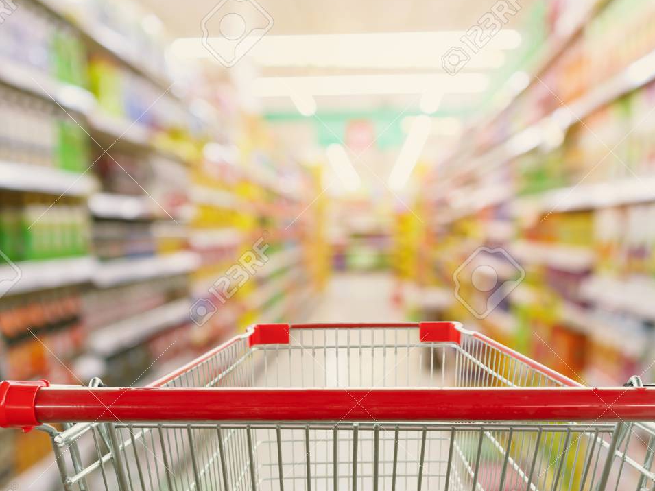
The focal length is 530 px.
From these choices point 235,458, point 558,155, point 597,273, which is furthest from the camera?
point 558,155

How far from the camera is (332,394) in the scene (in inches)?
23.6

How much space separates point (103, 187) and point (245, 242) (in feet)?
8.97

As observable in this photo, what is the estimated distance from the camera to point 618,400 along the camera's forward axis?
23.5 inches

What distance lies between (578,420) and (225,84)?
5.43 m

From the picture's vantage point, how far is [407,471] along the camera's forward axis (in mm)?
1341

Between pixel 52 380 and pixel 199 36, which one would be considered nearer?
pixel 52 380

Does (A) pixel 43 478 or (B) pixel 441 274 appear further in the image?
(B) pixel 441 274

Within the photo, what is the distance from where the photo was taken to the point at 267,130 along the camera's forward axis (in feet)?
26.0

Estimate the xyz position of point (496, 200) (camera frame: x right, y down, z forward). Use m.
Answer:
(1.58, -0.42, 4.82)

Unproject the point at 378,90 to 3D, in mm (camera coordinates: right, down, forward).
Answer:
(1009, -3047, 10333)

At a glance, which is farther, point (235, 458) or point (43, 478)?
point (43, 478)

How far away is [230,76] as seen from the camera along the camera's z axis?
19.0 feet

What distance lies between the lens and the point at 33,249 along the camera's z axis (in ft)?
6.73

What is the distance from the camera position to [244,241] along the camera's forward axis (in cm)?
546

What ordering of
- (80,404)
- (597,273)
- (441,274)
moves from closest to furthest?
(80,404), (597,273), (441,274)

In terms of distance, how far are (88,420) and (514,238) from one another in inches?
156

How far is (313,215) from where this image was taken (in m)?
11.8

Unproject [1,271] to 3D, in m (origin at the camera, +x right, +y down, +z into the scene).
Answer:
(-1.12, 0.09, 1.87)

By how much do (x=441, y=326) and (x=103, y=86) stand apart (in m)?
2.21

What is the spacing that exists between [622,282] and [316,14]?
5.78 metres

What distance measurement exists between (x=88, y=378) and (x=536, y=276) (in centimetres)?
285

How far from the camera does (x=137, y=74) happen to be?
10.7 feet
